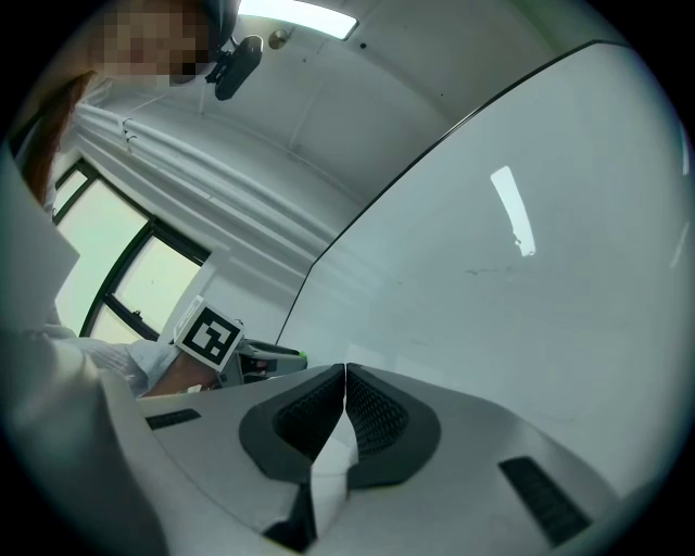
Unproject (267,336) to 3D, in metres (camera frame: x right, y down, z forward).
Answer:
(-0.608, 0.424, 1.140)

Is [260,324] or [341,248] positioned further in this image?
[260,324]

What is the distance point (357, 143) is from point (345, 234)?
57.62 inches

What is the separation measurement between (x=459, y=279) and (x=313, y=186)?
196.7 centimetres

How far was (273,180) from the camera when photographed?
1497 millimetres

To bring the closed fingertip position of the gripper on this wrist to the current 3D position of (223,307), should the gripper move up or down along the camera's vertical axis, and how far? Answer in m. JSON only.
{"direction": "down", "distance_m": 0.152}

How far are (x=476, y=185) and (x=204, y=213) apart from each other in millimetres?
1797

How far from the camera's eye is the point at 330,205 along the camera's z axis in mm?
1726

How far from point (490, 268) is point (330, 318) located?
0.240 m

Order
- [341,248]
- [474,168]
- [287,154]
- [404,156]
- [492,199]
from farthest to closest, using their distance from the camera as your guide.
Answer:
[287,154]
[404,156]
[341,248]
[474,168]
[492,199]

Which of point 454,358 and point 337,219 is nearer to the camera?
point 454,358

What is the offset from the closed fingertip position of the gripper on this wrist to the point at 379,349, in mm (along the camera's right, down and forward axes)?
(36, 12, 40)

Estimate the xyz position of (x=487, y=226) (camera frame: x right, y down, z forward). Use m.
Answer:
(0.113, -0.044, 0.107)

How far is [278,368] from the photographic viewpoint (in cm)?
21.6

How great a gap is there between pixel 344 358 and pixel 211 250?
59.47 inches

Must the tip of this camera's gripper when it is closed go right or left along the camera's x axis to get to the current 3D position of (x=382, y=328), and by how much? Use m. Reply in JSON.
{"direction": "right", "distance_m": 0.041}

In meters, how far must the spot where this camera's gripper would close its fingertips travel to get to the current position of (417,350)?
0.059

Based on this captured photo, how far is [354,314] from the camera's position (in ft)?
0.722

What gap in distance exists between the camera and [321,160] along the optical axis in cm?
160.9

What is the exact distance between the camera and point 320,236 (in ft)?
3.477

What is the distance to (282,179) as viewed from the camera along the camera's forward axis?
155.1 cm

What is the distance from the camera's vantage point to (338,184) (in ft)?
5.777

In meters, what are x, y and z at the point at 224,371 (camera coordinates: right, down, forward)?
(-0.147, 0.109, 0.153)

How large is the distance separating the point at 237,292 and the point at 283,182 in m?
1.224

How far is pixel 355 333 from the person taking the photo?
19.3 centimetres

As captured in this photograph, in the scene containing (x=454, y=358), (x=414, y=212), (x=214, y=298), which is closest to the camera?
(x=454, y=358)
